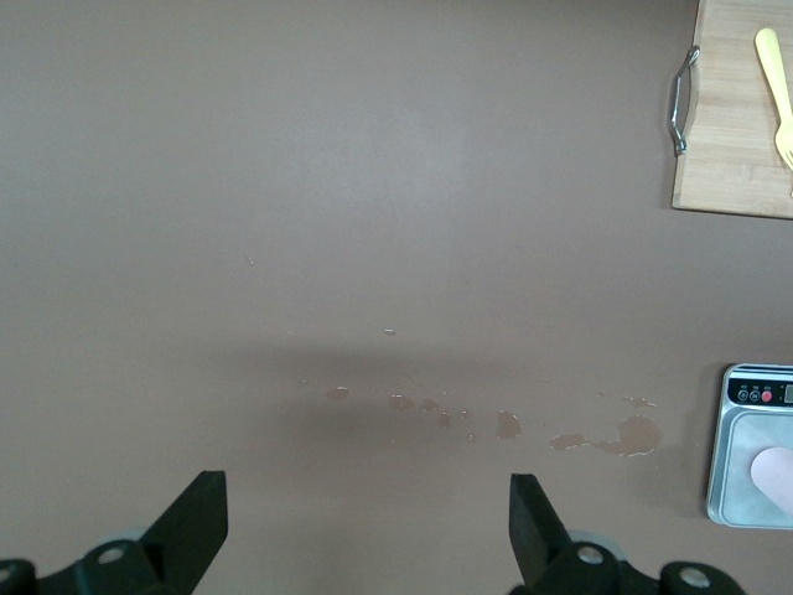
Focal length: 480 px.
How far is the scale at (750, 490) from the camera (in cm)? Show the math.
True size ≈ 19.5 cm
Edge pixels: (750, 365), (750, 527)
Size in the image = 527 - 365 = 162 px
Depth = focal length * true size / size in the image = 480 * 19.5 / 162 = 57.8 cm
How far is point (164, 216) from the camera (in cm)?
54.4
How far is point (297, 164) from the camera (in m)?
0.541
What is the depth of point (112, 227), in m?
0.544
